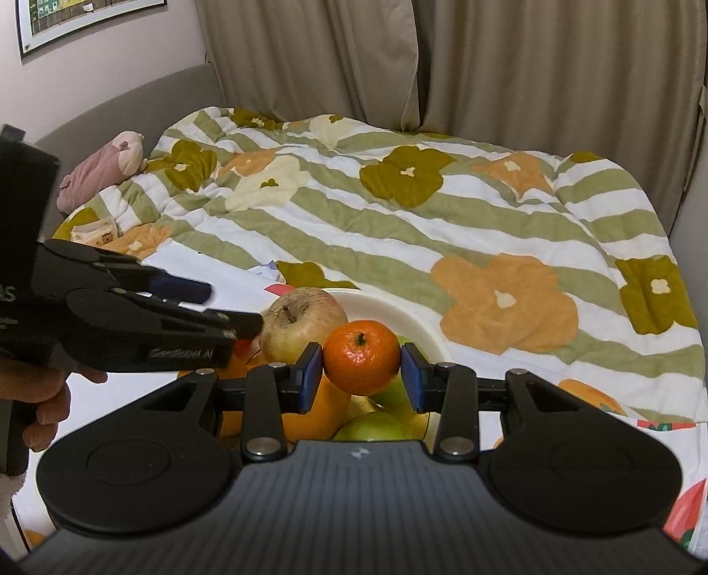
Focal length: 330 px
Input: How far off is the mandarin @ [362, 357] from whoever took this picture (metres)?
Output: 0.133 metres
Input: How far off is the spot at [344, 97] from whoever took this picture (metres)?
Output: 1.210 metres
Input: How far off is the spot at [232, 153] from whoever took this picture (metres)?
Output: 1.128 metres
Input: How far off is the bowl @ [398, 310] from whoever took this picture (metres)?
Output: 0.277 metres
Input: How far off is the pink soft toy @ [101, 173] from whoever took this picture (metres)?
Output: 0.857 metres
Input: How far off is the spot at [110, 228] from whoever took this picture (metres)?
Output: 0.784 metres
